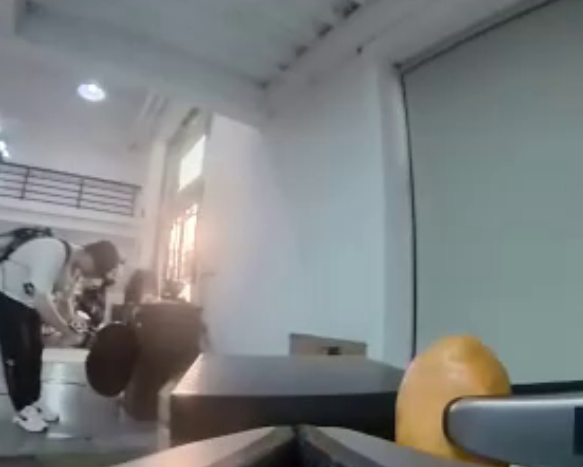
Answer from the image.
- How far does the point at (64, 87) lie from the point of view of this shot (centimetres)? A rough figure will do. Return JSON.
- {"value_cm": 539}
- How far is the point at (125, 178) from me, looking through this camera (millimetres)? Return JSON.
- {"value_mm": 7005}
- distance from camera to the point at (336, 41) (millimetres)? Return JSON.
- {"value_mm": 2102}
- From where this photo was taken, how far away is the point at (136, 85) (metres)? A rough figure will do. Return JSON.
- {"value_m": 2.27}
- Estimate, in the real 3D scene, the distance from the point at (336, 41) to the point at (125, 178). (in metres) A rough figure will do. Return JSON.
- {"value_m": 6.42}
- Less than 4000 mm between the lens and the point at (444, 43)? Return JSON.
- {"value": true}
